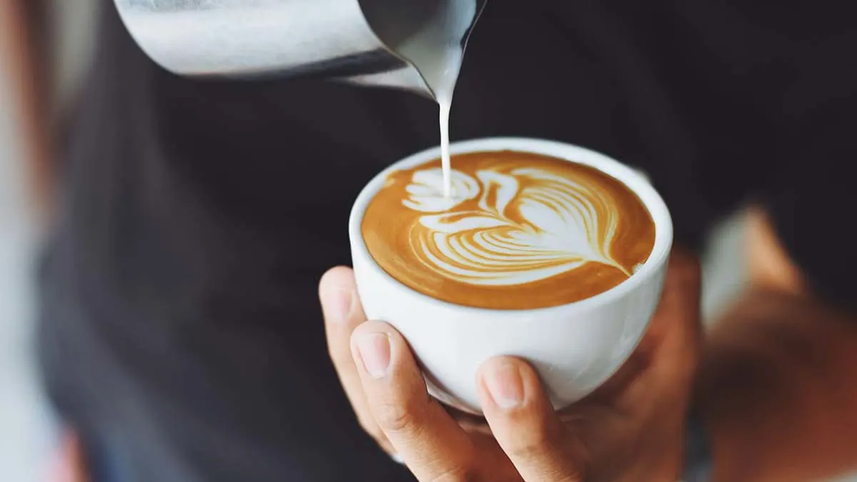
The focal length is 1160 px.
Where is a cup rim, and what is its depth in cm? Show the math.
Location: (538, 149)
Opposite edges: (353, 206), (672, 224)
Span in pixels = sqrt((672 - 353)^2 + (224 - 206)^2) = 320 px
Physical span ≈ 11.3 cm
Depth = focal length * physical span / span in pixels = 1160 * 11.3 / 320 = 41.0 cm
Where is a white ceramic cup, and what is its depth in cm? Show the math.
Location: (518, 333)
Opposite edges: (364, 307), (660, 294)
Span in pixels = sqrt((660 - 364)^2 + (307 - 294)^2) = 296 px
Physical span ≈ 9.1 cm
Depth = focal length * physical span / span in pixels = 1160 * 9.1 / 296 = 35.7 cm
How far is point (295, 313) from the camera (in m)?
0.532
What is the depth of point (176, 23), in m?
0.376
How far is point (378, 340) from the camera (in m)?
0.361
